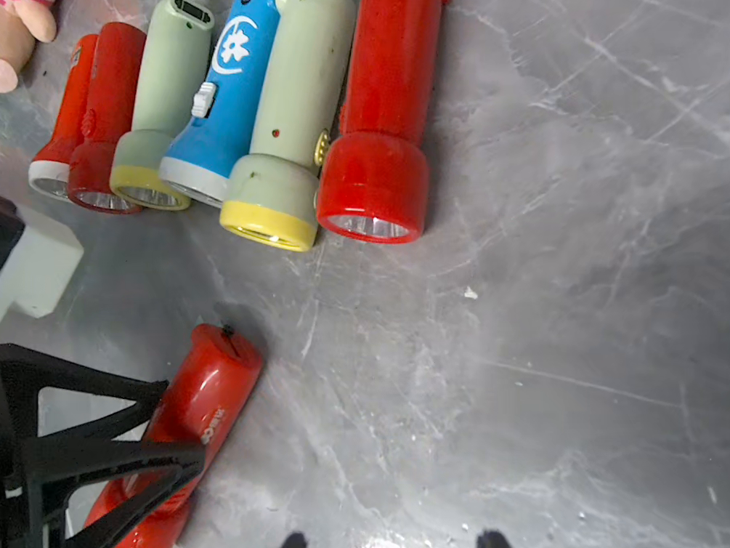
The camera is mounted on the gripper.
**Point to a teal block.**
This photo doesn't show any teal block.

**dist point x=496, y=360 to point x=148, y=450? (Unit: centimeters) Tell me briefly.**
The real-world distance between point x=496, y=360 and point x=148, y=450 is approximately 15.5 centimetres.

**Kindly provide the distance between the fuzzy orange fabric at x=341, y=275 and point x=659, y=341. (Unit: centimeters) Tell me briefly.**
I can't find the fuzzy orange fabric in this picture.

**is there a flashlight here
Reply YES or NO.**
YES

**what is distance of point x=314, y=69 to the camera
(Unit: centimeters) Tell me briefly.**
The distance between the lens and point x=314, y=69 is 23.6 centimetres.

